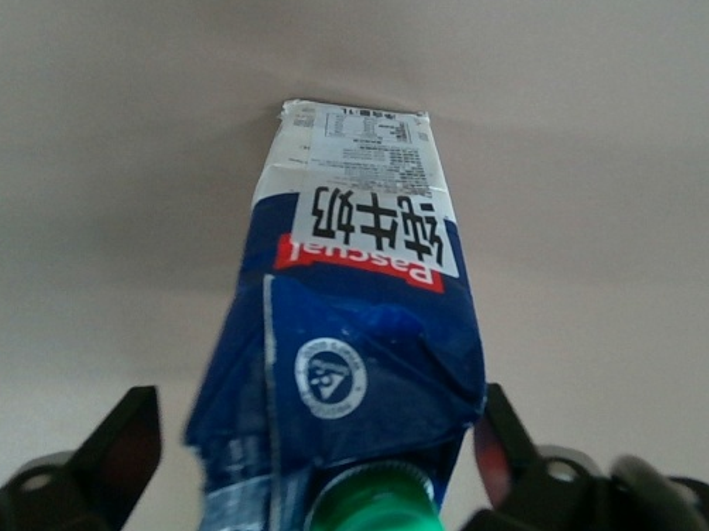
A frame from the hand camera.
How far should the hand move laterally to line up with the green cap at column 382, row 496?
1.7 centimetres to the right to line up with the green cap at column 382, row 496.
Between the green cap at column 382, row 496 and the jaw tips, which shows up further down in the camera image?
In the camera image, the green cap at column 382, row 496 appears further down.
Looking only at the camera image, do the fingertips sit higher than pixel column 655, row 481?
Yes.
